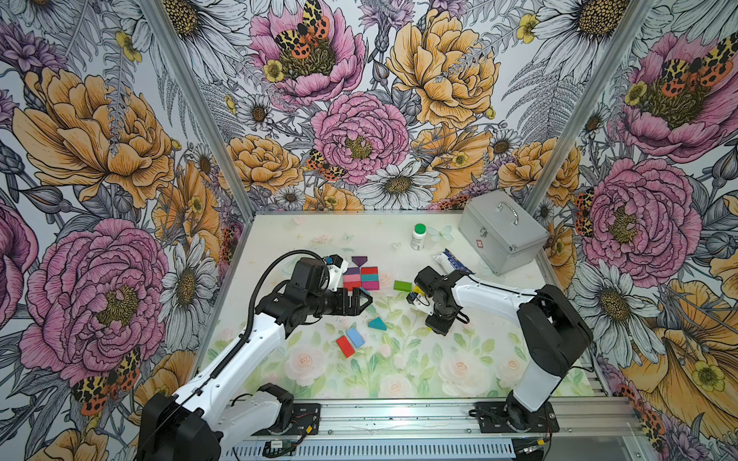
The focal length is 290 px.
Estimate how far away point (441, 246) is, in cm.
113.4
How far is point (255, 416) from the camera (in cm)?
56.5
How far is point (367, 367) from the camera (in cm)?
84.1
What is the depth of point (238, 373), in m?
0.452
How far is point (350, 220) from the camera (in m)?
1.242
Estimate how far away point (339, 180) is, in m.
1.157
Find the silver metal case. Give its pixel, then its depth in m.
(489, 223), 0.992 m
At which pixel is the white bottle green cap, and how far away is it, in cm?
(417, 241), 107.7 cm
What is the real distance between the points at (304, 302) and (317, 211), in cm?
73.2
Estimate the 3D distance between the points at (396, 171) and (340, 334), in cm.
62.8
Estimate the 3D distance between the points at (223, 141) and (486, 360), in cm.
111.3
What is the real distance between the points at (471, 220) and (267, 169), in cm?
78.7
